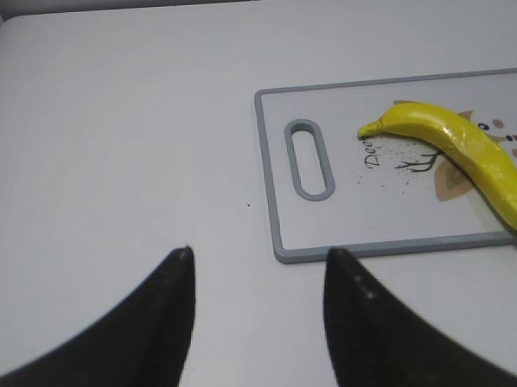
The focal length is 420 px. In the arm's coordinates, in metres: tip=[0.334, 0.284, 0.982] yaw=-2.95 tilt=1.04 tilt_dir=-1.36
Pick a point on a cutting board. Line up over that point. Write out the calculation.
Cutting board: at (389, 196)
Spot straight below the gripper: below the image
Error right in the image ≈ 0.121 m
Error up in the image ≈ 0.183 m
Image right, in the arm's axes = (cos(yaw), sin(yaw)) = (cos(-2.95), sin(-2.95)) = (-0.982, -0.190)
Image up, in the arm's axes = (-sin(yaw), cos(yaw)) = (0.190, -0.982)
Move = error right × image right + error up × image up = 0.121 × (-0.982, -0.190) + 0.183 × (0.190, -0.982) = (-0.084, -0.203) m
New position = tip + move = (0.334, 0.284) + (-0.084, -0.203) = (0.250, 0.081) m
Distance to move = √((-0.084)² + (-0.203)²) = 0.220 m
Lined up before the move (within 0.02 m)? 0.220 ≥ 0.02, so no
